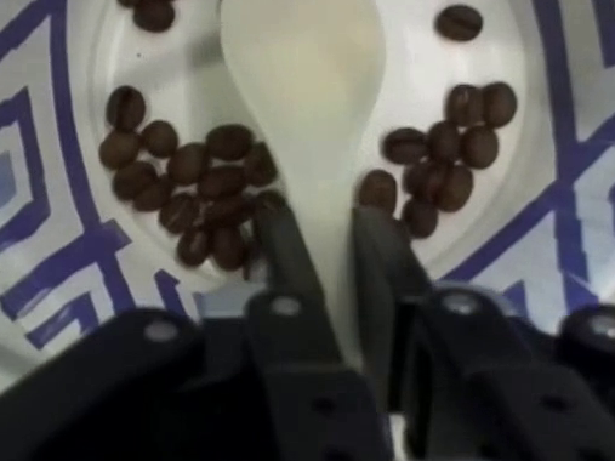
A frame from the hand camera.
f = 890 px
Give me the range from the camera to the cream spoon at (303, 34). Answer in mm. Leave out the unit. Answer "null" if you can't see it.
176
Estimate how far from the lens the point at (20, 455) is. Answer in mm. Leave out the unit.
94
